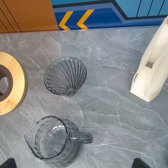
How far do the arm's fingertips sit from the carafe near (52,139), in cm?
22.7cm.
